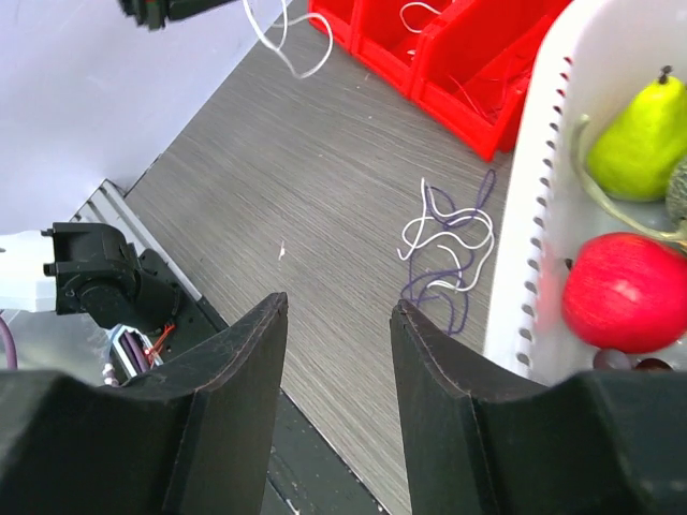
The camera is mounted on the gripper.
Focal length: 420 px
deeper object, the point at (434, 177) vs the green pear at (639, 134):
point at (434, 177)
the point at (642, 311) depth estimate (cm):
24
closest to lens, the red apple at (628, 289) or the point at (614, 202):
red apple at (628, 289)
farther-by the point at (108, 60) vs the point at (386, 494) (cm):
27
d(the point at (259, 472), the point at (48, 367)) (cm):
60
